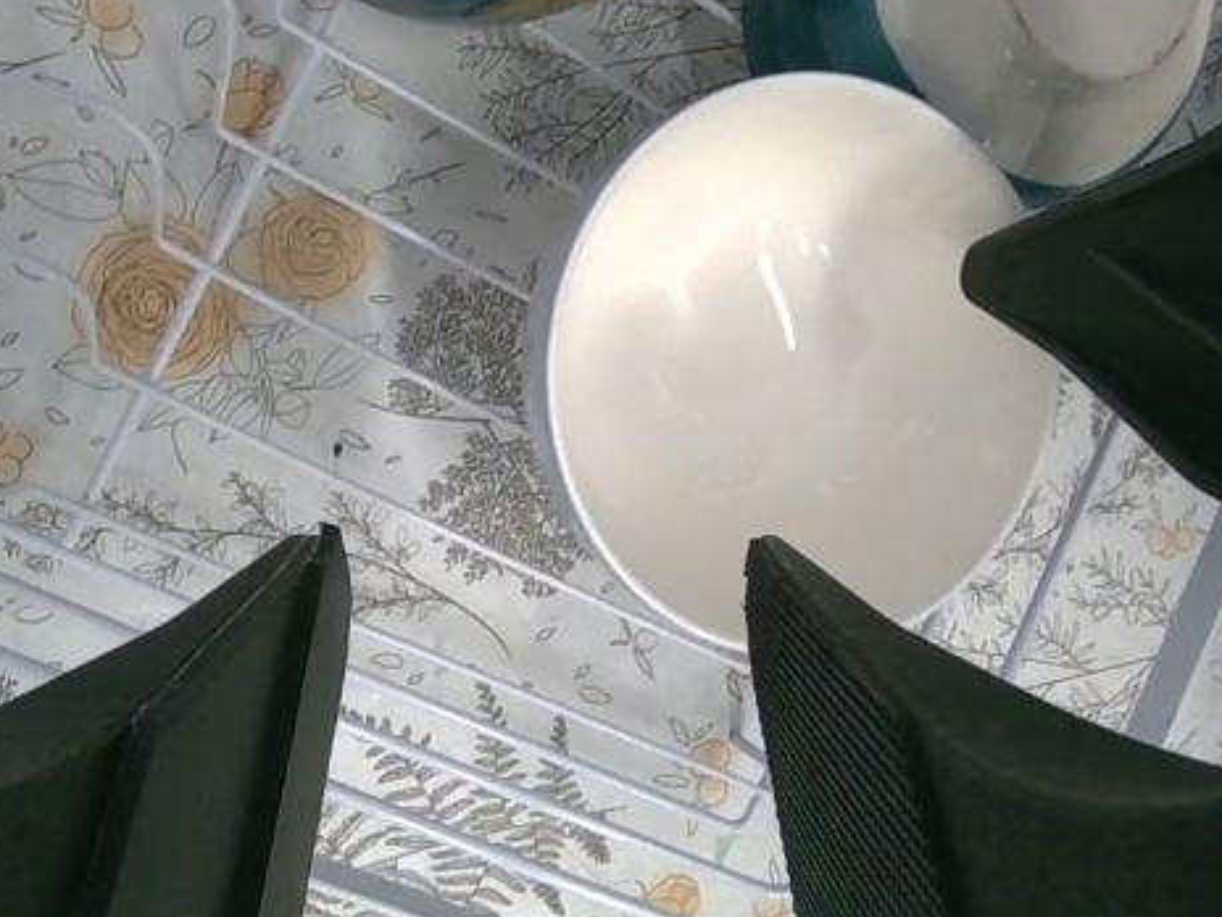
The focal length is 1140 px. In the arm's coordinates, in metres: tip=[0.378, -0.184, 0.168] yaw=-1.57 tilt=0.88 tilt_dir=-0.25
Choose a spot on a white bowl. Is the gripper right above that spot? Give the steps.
White bowl: pixel (778, 386)
Where the gripper would land: (372, 460)
Error right in the picture ≈ 0.078 m
Error up in the picture ≈ 0.021 m
Picture right, in the arm's axes = (cos(yaw), sin(yaw)) = (cos(-1.57), sin(-1.57)) = (0.001, -1.000)
Picture up, in the arm's axes = (-sin(yaw), cos(yaw)) = (1.000, 0.001)
Move = error right × picture right + error up × picture up = 0.078 × (0.001, -1.000) + 0.021 × (1.000, 0.001) = (0.021, -0.078) m
New position = tip + move = (0.378, -0.184) + (0.021, -0.078) = (0.399, -0.262) m
Length of the move = √(0.021² + (-0.078)²) = 0.081 m
Lined up (within 0.02 m)? 0.081 ≥ 0.02, so no
